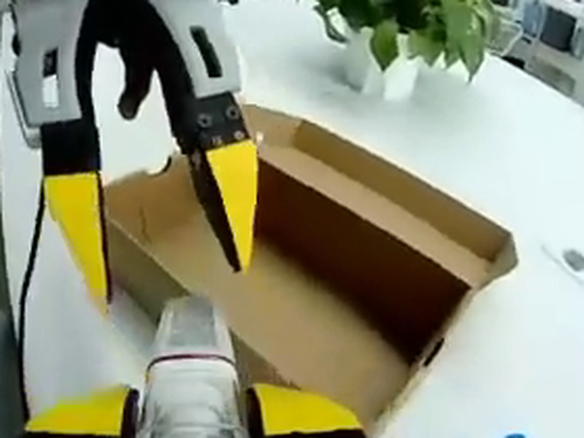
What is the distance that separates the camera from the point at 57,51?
148 mm

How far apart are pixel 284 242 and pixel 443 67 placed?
2.260 ft

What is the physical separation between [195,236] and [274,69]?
1.579 ft

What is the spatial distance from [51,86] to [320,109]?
57.5 cm

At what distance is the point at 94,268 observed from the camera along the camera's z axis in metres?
0.14

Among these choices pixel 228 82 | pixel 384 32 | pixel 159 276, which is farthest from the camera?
pixel 384 32

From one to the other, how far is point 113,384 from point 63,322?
0.08 meters

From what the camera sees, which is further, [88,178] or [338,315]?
[338,315]

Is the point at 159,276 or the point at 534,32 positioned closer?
the point at 159,276

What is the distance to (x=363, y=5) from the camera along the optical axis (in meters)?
0.61

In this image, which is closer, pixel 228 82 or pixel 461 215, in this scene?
pixel 228 82

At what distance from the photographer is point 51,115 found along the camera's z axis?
0.14m

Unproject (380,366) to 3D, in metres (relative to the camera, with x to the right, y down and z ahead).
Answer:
(0.078, 0.122, 0.350)

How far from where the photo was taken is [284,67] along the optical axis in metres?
0.82

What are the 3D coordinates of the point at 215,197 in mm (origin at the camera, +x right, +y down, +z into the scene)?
(-29, -8, 167)

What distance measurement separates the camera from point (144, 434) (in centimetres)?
8.8

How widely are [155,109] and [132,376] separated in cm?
46.3

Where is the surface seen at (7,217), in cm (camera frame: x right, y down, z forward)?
(-32.5, 0.2, 43.0)

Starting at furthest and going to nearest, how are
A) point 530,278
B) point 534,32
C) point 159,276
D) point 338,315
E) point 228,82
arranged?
point 534,32
point 530,278
point 338,315
point 159,276
point 228,82

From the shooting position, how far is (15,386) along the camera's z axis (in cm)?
30.8

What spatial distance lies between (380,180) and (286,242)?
0.15m

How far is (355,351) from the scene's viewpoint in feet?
1.18

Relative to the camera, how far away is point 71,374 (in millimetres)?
307
